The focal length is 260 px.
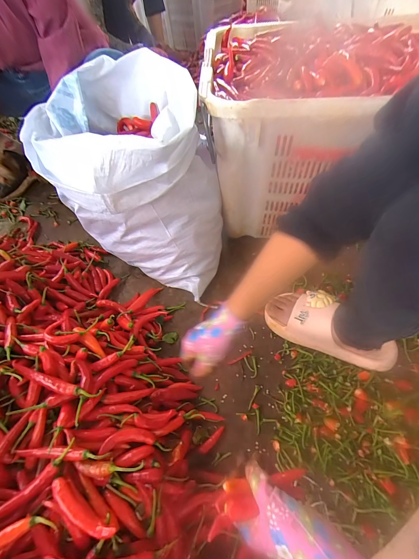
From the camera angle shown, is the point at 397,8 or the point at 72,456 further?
the point at 397,8

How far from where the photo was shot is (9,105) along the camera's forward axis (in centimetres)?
86.8

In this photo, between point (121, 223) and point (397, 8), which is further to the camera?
point (397, 8)

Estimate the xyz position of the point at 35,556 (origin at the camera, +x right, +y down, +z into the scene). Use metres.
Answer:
(-0.213, 0.340, 0.313)

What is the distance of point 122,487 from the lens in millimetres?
359

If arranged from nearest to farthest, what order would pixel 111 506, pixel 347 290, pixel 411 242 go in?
1. pixel 411 242
2. pixel 111 506
3. pixel 347 290

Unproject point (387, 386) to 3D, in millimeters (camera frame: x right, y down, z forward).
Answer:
(340, 204, 488)

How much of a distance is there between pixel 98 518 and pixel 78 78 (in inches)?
28.87

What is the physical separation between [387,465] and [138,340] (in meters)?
0.493

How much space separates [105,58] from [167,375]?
0.665 metres

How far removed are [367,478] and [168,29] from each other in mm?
2187

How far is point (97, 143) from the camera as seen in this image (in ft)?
1.327

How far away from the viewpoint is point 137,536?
34.1 centimetres

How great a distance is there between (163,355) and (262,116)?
0.496 m

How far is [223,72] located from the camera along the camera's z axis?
0.544m

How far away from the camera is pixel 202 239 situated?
60.8 cm

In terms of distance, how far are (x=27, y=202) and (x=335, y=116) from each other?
94.7 cm

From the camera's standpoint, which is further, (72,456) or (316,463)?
(316,463)

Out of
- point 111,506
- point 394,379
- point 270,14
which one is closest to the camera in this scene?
point 111,506

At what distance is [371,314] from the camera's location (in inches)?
12.93

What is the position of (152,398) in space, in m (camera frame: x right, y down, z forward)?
(-0.101, 0.212, 0.454)

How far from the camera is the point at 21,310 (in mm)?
498

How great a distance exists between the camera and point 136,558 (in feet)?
1.015
